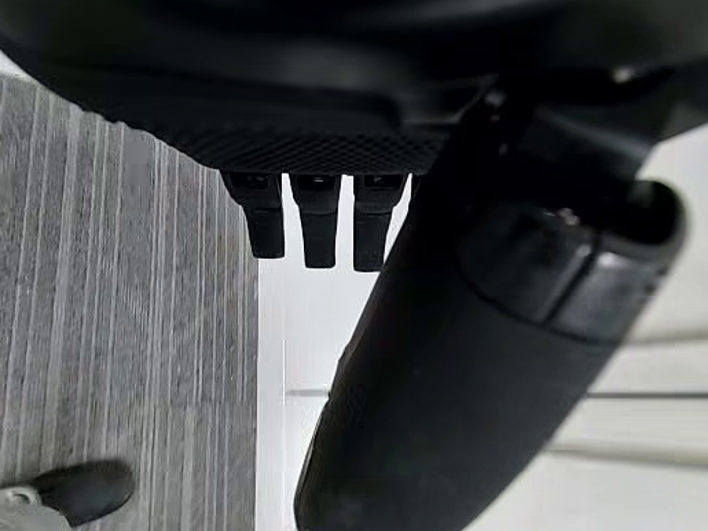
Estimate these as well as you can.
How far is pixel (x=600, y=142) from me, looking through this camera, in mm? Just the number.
47
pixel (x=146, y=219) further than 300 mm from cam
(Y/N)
Y
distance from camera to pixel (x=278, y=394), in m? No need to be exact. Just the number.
0.61
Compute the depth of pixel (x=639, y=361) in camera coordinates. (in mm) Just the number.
251
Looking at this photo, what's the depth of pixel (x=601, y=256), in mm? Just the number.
43
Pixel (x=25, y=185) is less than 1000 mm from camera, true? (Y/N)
Y
